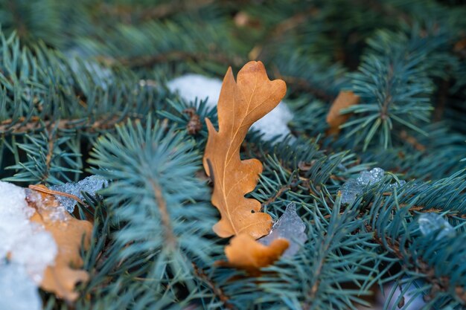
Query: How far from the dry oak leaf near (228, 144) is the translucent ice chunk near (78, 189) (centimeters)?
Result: 8.6 centimeters.
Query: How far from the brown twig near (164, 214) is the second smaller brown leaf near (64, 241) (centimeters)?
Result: 5.6 centimeters.
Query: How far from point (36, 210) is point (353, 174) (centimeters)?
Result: 17.8 centimeters.
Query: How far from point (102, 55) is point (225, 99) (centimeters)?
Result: 17.9 centimeters.
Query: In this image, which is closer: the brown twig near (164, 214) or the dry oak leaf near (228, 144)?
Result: The brown twig.
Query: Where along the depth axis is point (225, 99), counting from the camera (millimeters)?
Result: 336 millimeters.
